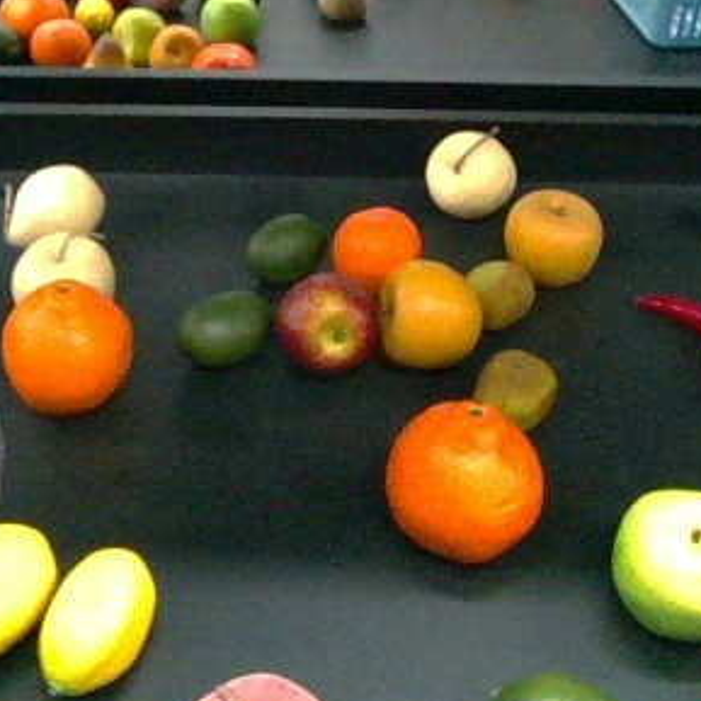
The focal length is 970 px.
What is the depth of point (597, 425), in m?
0.719
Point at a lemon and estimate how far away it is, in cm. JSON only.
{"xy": [100, 622], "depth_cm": 52.5}
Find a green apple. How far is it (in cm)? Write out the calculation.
Location: (692, 563)
Edges: (688, 488), (688, 641)
Span in the image = 641 − 488 = 153 px
Physical span ≈ 8.5 cm
Distance from the camera = focal length × physical span ÷ span in the image = 970 × 8.5 ÷ 153 = 53.9 cm
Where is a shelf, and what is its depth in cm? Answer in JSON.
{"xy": [309, 600], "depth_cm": 58.5}
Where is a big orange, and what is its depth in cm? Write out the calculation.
Location: (469, 481)
Edges: (406, 425), (521, 540)
Span in the image = √((521 − 406)² + (540 − 425)²) = 163 px
Physical span ≈ 9.7 cm
Distance from the camera = focal length × physical span ÷ span in the image = 970 × 9.7 ÷ 163 = 57.7 cm
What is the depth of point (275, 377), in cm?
76.1
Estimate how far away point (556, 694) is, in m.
0.480
